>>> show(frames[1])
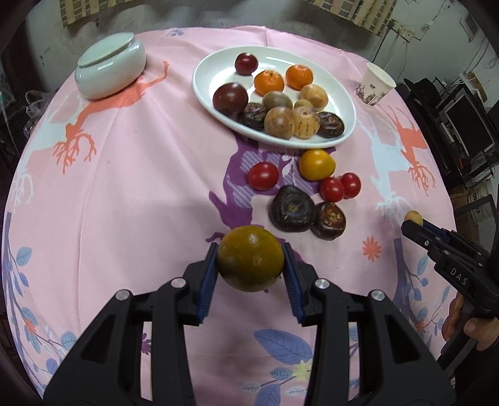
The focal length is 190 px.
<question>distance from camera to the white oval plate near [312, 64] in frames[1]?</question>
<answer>~29.2 centimetres</answer>
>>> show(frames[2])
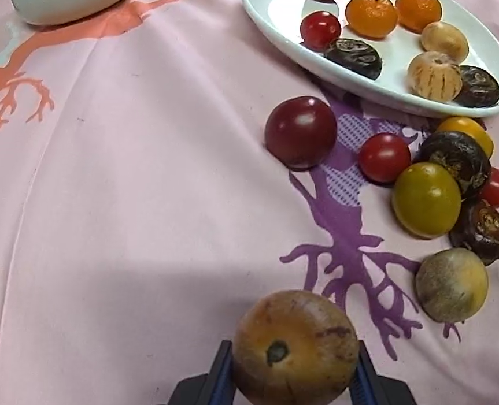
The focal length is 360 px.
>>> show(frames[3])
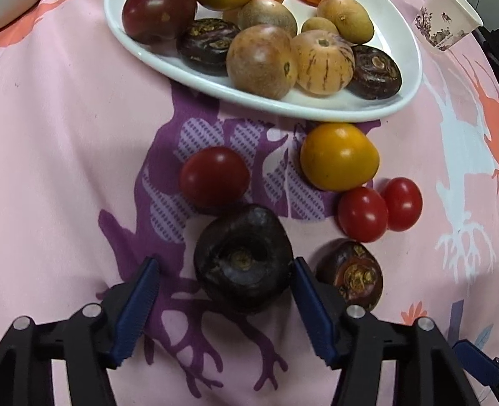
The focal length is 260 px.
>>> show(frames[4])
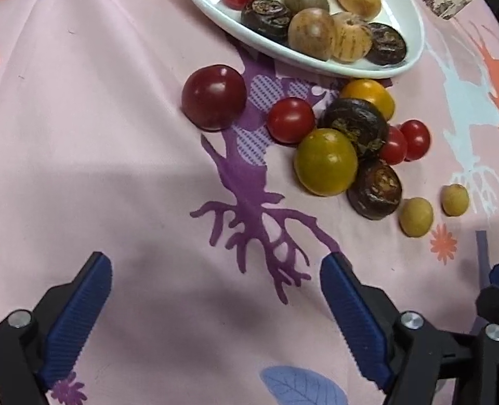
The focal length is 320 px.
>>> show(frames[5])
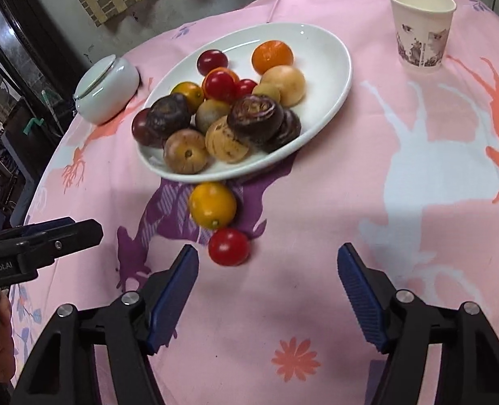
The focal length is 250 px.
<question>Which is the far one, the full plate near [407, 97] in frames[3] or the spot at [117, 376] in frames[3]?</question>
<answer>the full plate near [407, 97] in frames[3]</answer>
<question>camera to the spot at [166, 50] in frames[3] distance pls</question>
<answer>~12.2 centimetres</answer>
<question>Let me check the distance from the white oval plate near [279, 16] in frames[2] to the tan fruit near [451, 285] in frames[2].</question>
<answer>~25.0 centimetres</answer>
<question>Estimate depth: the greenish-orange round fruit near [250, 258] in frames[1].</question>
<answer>~9.4 centimetres</answer>
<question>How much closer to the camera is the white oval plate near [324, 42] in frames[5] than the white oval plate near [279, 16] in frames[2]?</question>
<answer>4.6 centimetres</answer>
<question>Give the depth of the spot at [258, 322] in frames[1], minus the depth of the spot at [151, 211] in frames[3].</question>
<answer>3.4 centimetres</answer>
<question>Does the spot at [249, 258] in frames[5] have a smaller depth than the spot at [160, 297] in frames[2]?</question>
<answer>no</answer>
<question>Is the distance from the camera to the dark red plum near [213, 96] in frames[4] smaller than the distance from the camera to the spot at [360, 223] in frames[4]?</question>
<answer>yes</answer>
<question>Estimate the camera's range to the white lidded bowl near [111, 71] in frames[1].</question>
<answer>~18.5 centimetres</answer>
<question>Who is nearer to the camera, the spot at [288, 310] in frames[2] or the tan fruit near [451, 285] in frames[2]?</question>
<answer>the spot at [288, 310] in frames[2]</answer>
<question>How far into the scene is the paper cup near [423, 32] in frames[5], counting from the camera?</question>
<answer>~14.6 centimetres</answer>
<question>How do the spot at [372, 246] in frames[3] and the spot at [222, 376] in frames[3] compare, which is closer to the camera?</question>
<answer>the spot at [222, 376] in frames[3]</answer>
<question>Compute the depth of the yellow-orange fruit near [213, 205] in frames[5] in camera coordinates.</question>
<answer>~18.2 centimetres</answer>
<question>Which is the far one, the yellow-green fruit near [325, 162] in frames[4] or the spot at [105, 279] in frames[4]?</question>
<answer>the yellow-green fruit near [325, 162] in frames[4]</answer>
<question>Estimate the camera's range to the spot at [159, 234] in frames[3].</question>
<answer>~12.2 centimetres</answer>
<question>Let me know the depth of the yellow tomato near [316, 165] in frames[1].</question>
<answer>~19.8 centimetres</answer>
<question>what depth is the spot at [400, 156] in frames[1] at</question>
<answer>~27.4 centimetres</answer>
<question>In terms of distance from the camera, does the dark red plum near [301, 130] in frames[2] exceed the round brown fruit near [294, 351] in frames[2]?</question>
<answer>yes</answer>
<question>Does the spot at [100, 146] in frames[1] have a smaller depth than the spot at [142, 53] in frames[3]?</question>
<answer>no</answer>
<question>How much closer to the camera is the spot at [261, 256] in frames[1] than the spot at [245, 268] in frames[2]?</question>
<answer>7.7 centimetres</answer>
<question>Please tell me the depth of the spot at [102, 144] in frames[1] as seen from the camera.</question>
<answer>~19.1 centimetres</answer>
